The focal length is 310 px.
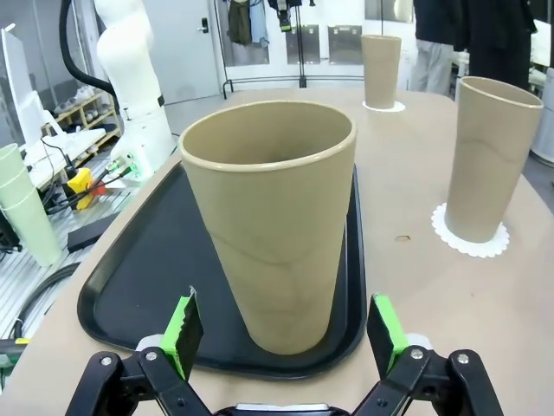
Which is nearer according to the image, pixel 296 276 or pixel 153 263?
pixel 296 276

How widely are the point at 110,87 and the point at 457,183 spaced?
0.749m

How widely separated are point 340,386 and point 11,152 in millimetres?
598

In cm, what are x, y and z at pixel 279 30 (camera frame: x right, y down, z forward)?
(0.9, -221.0, 333.6)

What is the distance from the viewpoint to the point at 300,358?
0.210 metres

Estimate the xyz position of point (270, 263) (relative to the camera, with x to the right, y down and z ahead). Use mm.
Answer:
(-4, 23, 147)

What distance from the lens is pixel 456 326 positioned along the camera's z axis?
0.215 metres

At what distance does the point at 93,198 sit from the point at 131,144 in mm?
176

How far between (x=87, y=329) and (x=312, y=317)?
0.633ft

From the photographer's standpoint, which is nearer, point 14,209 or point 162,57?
point 14,209

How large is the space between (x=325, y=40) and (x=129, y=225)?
3.751 m

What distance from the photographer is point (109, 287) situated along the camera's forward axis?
28.1 centimetres

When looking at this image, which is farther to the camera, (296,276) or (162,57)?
(162,57)

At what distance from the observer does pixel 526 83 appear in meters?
1.415

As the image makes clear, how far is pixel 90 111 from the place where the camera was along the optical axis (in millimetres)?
2671

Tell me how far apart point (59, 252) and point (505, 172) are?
0.743 m

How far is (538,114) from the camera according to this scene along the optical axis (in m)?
0.187

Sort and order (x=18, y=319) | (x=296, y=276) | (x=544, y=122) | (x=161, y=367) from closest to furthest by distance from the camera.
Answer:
(x=161, y=367) < (x=296, y=276) < (x=18, y=319) < (x=544, y=122)

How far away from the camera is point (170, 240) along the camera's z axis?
1.091 feet

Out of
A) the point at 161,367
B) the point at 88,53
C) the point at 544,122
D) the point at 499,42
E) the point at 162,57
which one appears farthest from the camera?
the point at 162,57

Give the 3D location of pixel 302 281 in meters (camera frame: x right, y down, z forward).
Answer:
(0.013, 0.035, 0.162)

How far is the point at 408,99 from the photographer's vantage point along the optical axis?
67.9 centimetres

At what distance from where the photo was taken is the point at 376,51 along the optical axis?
0.545 m
